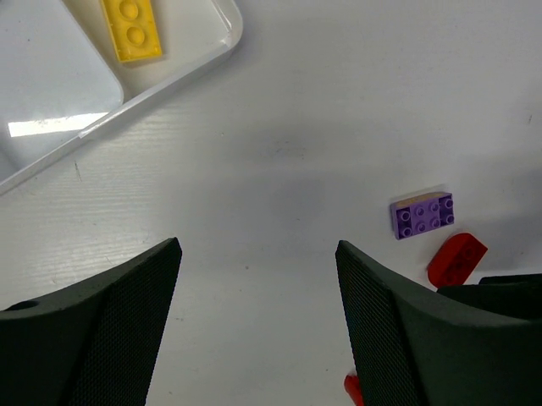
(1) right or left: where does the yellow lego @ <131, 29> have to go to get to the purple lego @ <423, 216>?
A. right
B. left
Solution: A
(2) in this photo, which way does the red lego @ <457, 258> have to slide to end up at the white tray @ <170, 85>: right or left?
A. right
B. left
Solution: B
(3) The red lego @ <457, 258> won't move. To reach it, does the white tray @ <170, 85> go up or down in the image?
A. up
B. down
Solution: B
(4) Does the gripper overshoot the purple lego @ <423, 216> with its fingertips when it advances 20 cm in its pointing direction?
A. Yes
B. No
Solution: A
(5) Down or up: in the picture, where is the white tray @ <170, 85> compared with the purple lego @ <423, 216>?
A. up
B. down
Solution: A
